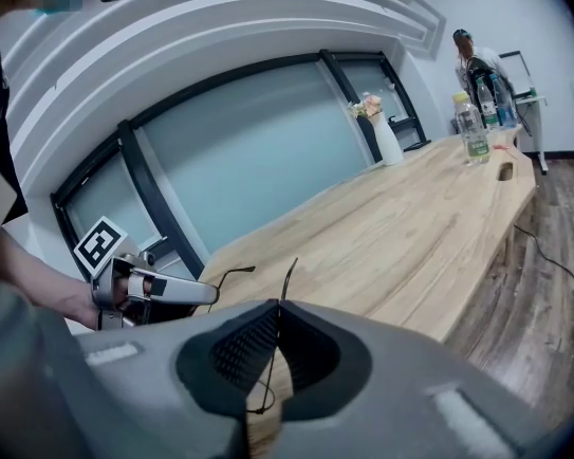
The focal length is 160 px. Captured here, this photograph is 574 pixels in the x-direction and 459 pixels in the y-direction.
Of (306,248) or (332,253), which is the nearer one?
(332,253)

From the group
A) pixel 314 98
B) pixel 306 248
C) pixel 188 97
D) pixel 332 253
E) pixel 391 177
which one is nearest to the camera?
pixel 332 253

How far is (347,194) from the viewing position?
54.8 centimetres

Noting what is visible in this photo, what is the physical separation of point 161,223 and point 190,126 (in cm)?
64.5

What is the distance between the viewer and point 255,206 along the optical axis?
3.351 ft

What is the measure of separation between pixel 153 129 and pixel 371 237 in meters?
1.290

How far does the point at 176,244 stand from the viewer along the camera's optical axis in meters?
0.823

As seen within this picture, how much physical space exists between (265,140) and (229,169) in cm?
31.4

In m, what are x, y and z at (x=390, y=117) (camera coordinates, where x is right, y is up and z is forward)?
(1.073, 1.112, 1.262)

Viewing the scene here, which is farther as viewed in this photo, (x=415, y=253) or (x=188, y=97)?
(x=188, y=97)

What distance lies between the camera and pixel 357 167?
121.8 cm

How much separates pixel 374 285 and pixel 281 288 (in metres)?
0.133

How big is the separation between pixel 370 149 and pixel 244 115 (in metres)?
1.047

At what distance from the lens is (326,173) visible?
1.138m

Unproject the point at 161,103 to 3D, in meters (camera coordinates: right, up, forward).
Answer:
(-0.794, 0.802, 0.668)

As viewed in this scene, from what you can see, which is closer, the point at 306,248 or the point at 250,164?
the point at 306,248

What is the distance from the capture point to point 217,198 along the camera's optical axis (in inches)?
36.99

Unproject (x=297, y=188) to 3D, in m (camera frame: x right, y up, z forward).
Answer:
(0.075, 0.283, 1.089)

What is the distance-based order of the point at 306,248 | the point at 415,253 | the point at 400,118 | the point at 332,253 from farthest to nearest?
the point at 400,118 → the point at 306,248 → the point at 332,253 → the point at 415,253

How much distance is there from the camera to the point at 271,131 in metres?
0.968

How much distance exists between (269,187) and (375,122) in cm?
71.3

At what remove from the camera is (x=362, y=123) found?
1124mm

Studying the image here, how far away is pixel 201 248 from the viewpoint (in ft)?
3.134
